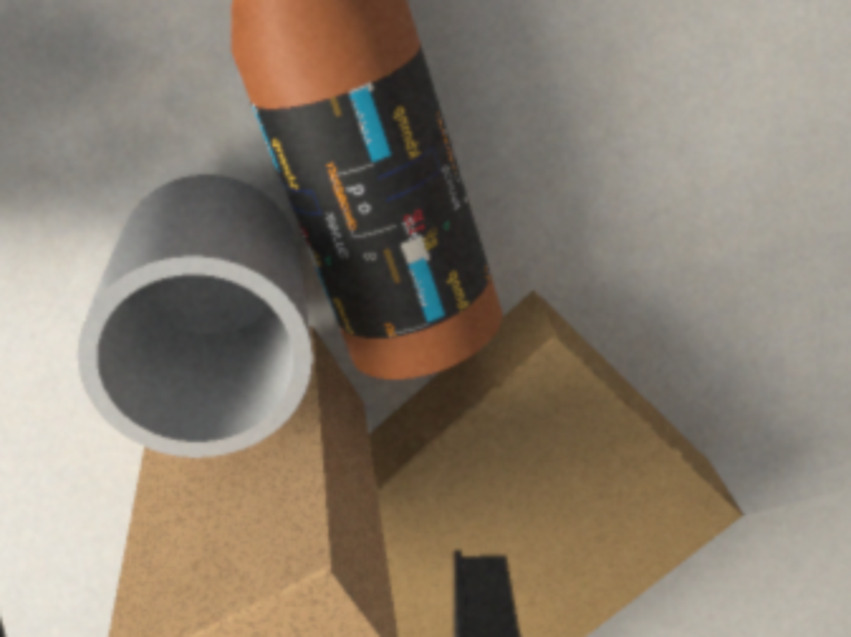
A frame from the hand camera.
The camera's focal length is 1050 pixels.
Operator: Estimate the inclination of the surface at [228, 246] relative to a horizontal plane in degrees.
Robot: 89
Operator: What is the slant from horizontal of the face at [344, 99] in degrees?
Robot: 2
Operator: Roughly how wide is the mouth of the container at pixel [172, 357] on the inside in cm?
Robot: 5
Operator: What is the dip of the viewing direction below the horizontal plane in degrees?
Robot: 61
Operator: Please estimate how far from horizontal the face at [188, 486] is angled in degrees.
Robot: 90
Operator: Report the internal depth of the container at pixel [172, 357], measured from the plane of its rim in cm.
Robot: 6
